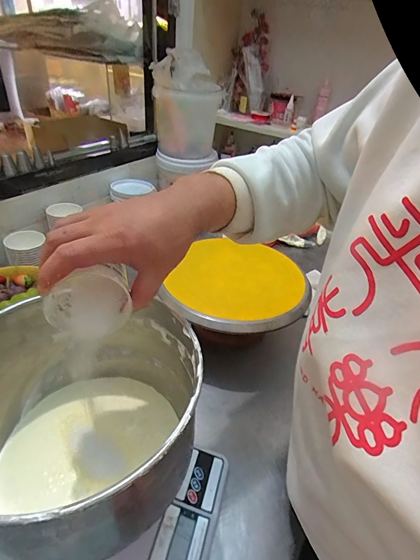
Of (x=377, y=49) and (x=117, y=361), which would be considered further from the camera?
(x=377, y=49)

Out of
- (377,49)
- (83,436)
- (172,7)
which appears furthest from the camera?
(377,49)

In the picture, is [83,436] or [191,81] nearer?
[83,436]

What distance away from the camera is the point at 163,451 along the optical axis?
0.226 metres

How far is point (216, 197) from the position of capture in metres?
0.310

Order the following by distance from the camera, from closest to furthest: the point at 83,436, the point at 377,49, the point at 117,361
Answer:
1. the point at 83,436
2. the point at 117,361
3. the point at 377,49

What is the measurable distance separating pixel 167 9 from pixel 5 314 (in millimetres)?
1076

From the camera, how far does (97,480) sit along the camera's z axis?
0.340m

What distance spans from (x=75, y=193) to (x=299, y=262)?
0.639 meters

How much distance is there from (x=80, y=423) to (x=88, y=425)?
0.011m

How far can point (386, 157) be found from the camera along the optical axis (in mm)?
273

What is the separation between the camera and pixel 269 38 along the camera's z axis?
46.82 inches

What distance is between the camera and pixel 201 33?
1091 mm

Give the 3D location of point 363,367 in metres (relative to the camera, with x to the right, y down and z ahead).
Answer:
(0.103, 0.059, 0.220)

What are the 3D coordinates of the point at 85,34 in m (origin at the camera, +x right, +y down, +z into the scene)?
(-0.389, -0.765, 1.017)

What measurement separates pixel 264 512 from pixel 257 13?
1432 millimetres

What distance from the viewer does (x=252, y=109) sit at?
1270mm

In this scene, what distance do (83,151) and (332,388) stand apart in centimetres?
91.1

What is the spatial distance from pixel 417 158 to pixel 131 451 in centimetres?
38.9

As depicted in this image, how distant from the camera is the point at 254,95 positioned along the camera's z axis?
4.127ft

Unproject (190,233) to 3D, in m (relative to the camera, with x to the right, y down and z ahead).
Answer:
(-0.018, -0.043, 0.303)

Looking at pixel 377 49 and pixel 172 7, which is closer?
pixel 172 7

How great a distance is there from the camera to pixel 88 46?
0.992m
